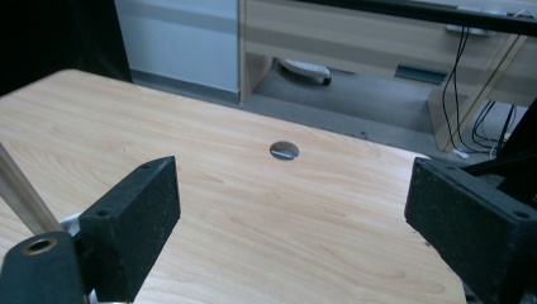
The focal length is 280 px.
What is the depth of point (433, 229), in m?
0.082
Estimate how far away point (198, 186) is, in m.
0.391
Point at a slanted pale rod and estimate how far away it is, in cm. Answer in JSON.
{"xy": [22, 193], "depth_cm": 20.9}
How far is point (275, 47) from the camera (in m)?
1.455
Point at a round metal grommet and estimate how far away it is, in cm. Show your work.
Location: (284, 150)
Edges: (270, 150), (298, 150)
Size in the image = 298 − 270 = 28 px
True size ≈ 4.7 cm
Depth = focal length × true size ÷ size in the image = 280 × 4.7 ÷ 28 = 47.0 cm
